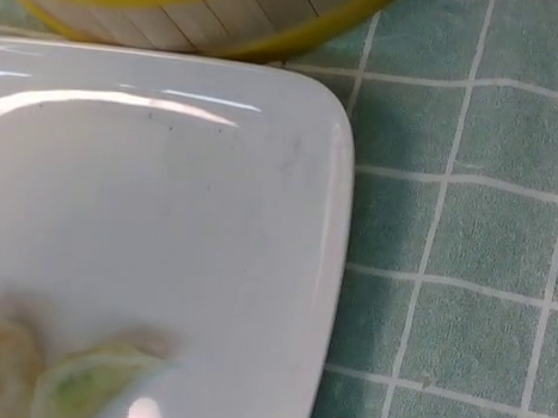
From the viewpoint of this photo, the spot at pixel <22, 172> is 0.48 metres away.
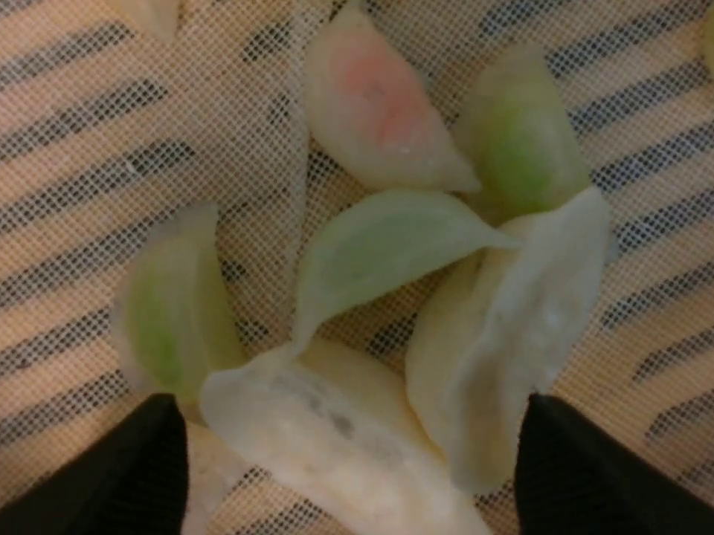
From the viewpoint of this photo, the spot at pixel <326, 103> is 0.14 metres away.
